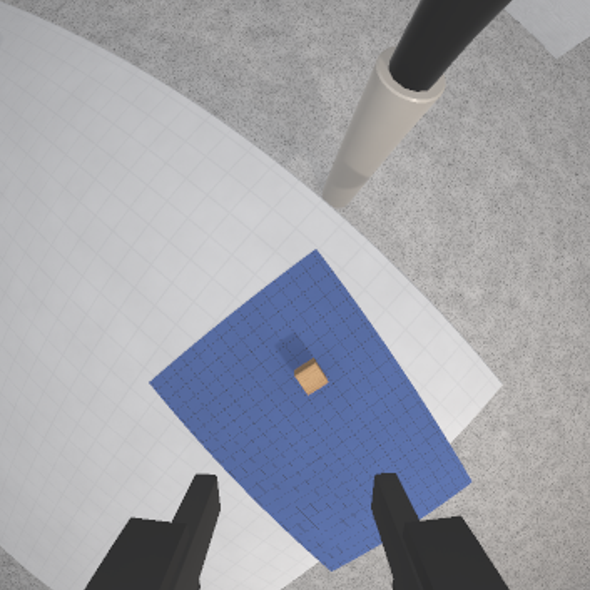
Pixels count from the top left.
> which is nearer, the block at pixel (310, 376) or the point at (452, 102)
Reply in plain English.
the block at pixel (310, 376)
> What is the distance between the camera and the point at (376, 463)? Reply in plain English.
About 40.3 centimetres from the camera.
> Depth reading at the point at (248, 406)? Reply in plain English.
39.7 centimetres from the camera.
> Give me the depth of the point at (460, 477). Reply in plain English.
It's about 40.7 centimetres away.
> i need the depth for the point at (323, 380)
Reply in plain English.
It's roughly 37.0 centimetres from the lens.
